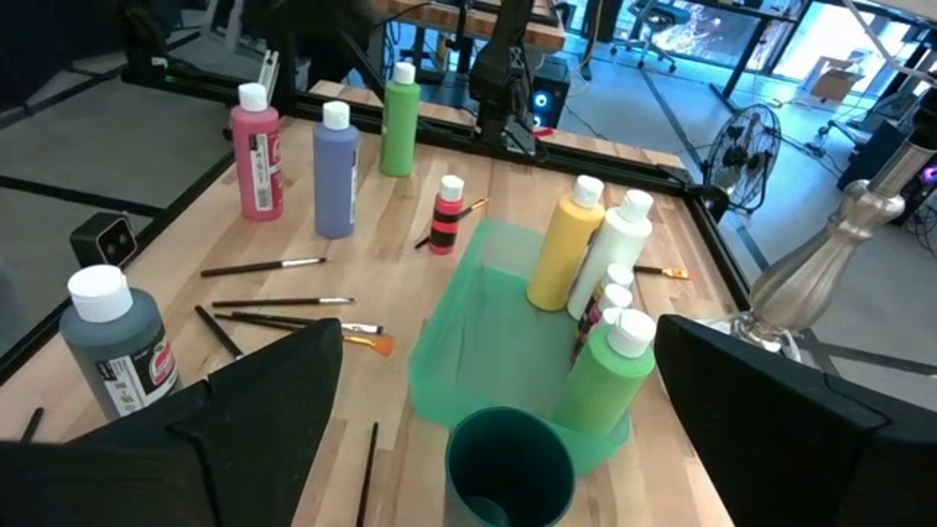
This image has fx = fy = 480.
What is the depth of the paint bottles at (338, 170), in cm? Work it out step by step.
Physical size ≈ 4.7 cm
Endpoints: (314, 170), (356, 170)
Size in the image = 356 - 314 = 42 px
Depth = focal length × physical size / size in the image = 480 × 4.7 / 42 = 53.7 cm
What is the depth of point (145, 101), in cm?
259.7
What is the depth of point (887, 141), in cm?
296.6
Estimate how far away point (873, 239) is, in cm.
288.6
